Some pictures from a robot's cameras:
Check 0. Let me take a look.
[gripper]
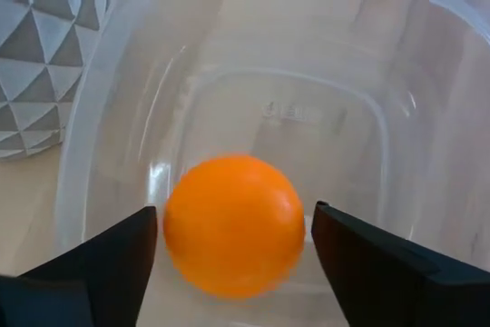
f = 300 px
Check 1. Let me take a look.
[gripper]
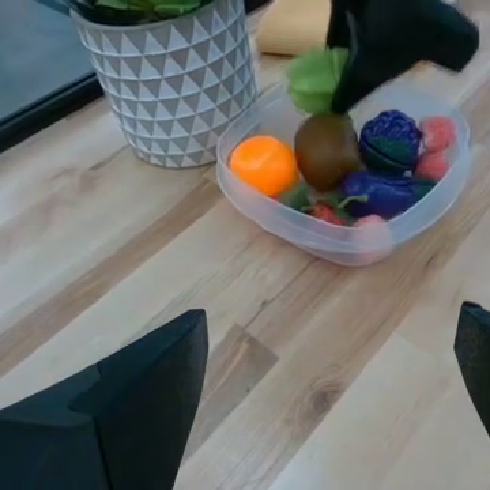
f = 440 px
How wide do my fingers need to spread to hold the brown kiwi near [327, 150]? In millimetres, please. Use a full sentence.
The width of the brown kiwi near [327, 150] is 47 mm.

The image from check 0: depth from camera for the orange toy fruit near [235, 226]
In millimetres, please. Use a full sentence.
From the lens, the orange toy fruit near [235, 226] is about 81 mm away.

